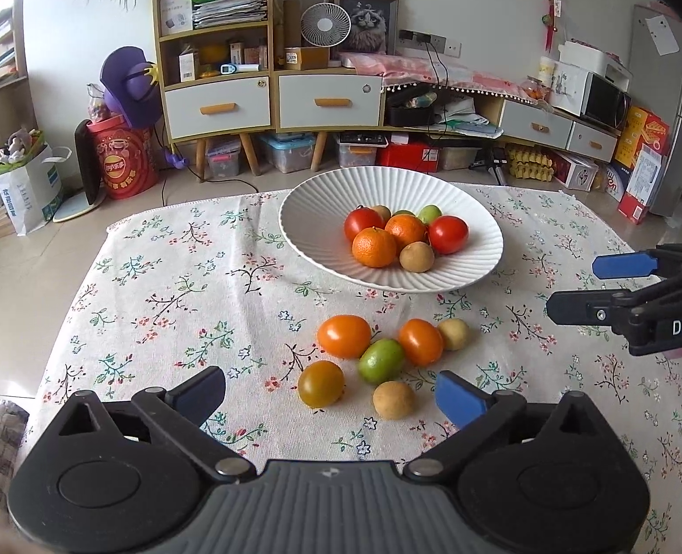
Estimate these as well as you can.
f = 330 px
Q: camera to the red drum near [129, 162] distance pls
Answer in cm.
A: 100.0
Q: Which sits in front relative to the camera, the floral tablecloth near [186, 303] or the spot at [162, 130]?
A: floral tablecloth near [186, 303]
Q: Am I right that the white ribbed bowl near [322, 241] is closer to the camera than the green fruit near [381, 361], or not? True or false?
A: False.
Q: Tell me how far it is between the spot at [132, 528] and the floral tablecloth near [186, 303]. Answer in cm.
A: 24.7
Q: depth of the small brown fruit near [394, 400]
Answer in cm.
A: 18.3
Q: what is the distance from camera to the yellow-orange tomato near [320, 383] minus the distance to the spot at [132, 528]
Answer in cm.
A: 15.6
Q: Which is further off, the orange tomato near [344, 336] or the spot at [285, 81]?
A: spot at [285, 81]
Q: Is it the case that the spot at [402, 225] lies farther from the camera than the spot at [514, 61]? True or false?
A: False.
